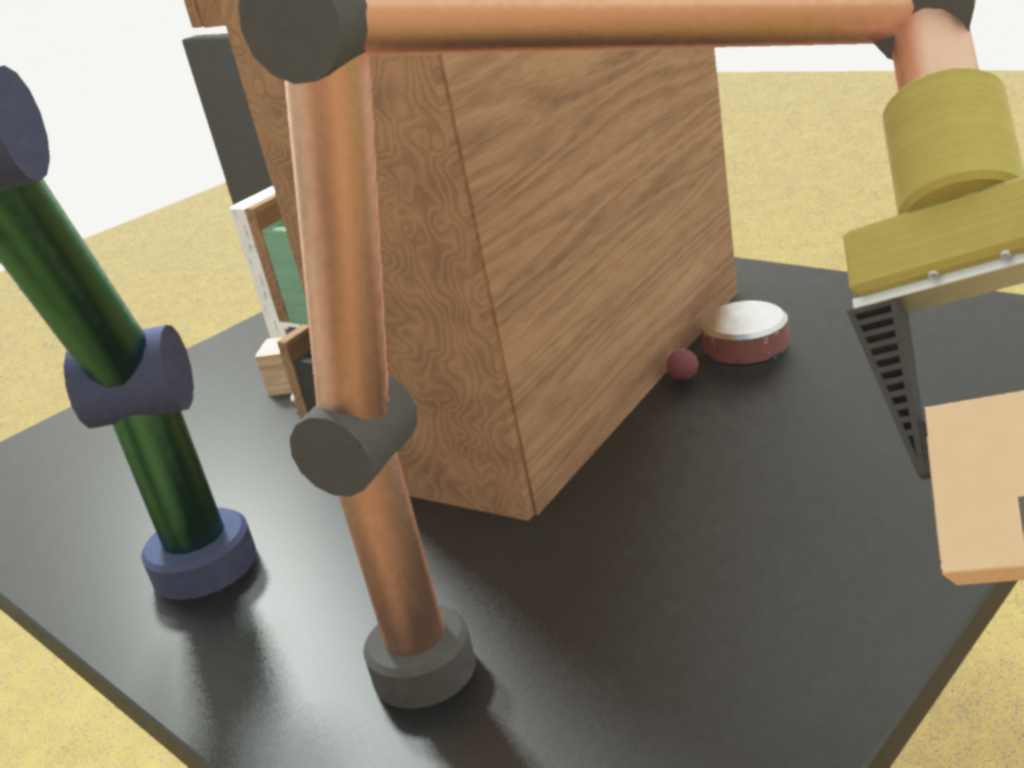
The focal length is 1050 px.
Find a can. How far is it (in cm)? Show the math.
Location: (745, 333)
Endpoints: (702, 333), (788, 333)
Apparent span = 788 - 702 = 86 px
Real span ≈ 8.3 cm
Distance from the camera = focal length · real span / apparent span = 1050 · 8.3 / 86 = 101.3 cm
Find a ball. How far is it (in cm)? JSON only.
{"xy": [682, 364], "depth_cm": 101.6}
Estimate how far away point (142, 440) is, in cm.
80.6
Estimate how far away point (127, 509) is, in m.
1.01
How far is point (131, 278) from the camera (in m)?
4.61
